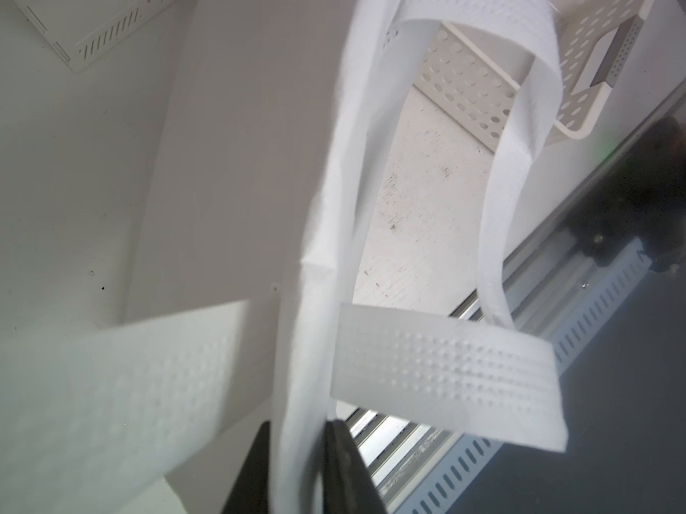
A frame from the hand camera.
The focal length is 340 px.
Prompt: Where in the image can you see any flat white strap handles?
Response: (445, 381)

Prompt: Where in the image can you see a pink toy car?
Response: pink toy car not visible

